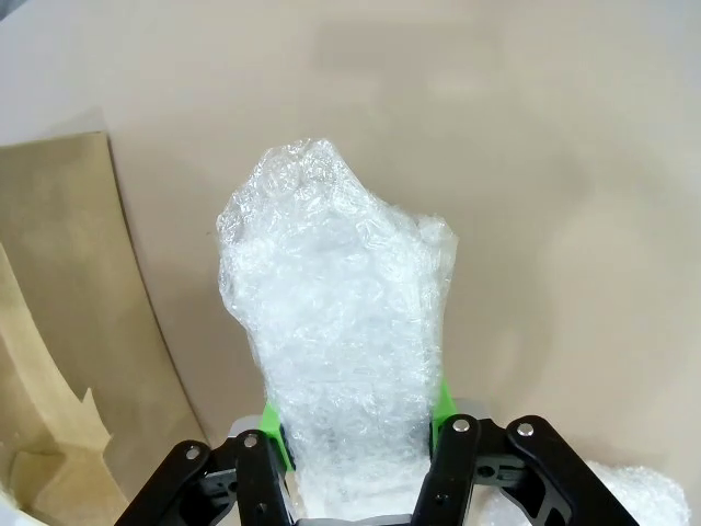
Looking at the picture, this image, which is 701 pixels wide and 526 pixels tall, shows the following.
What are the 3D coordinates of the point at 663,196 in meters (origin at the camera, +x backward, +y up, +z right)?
(-0.155, 0.036, 0.155)

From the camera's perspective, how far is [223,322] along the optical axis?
20.2 centimetres

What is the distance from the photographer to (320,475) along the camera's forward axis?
12.3 cm

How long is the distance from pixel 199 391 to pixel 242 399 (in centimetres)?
2.8

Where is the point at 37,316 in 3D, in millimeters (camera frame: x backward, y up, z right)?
(-119, -18, -122)

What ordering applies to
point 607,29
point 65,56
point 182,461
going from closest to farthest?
point 182,461
point 607,29
point 65,56

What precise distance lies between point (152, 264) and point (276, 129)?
0.323 ft

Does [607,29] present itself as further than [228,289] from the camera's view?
Yes

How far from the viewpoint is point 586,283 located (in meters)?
0.175

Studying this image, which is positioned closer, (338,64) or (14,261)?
(14,261)

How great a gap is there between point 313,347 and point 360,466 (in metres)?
0.047

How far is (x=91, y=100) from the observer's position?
0.546 ft

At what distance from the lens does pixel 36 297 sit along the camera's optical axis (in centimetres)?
12.0

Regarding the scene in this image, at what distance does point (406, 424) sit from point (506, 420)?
0.124m

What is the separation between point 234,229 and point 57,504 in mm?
286

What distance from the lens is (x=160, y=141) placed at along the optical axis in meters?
0.172

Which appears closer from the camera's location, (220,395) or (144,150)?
(144,150)

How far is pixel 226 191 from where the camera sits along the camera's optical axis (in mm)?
178

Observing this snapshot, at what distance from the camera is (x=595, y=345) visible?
0.186 meters

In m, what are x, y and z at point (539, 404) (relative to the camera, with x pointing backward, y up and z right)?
(-0.202, -0.077, 0.106)

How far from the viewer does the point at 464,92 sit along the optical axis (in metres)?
0.152

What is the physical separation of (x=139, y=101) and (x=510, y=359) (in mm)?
230

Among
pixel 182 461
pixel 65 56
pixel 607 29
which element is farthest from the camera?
pixel 65 56
